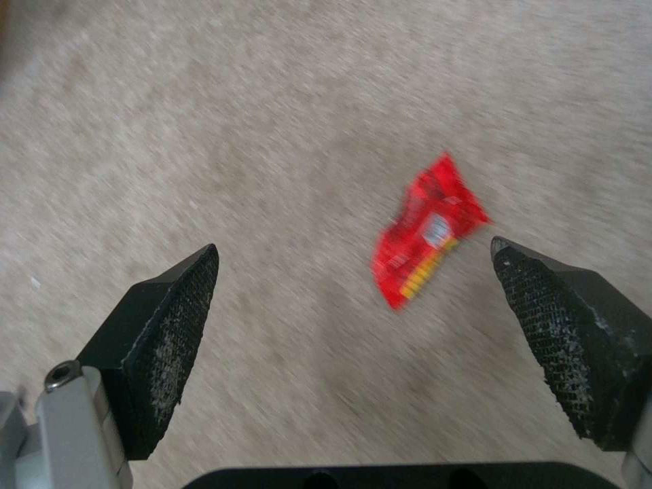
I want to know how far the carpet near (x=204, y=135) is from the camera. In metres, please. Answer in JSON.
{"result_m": 0.283}
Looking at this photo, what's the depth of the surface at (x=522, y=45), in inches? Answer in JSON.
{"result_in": 9.5}
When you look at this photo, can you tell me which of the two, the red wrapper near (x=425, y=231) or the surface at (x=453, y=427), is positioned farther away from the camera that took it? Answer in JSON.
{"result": "red wrapper near (x=425, y=231)"}
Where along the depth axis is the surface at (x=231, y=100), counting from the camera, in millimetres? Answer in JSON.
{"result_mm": 291}
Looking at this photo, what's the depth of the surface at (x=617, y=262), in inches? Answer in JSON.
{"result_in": 7.3}
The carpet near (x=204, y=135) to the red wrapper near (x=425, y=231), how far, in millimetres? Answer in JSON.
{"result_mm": 195}
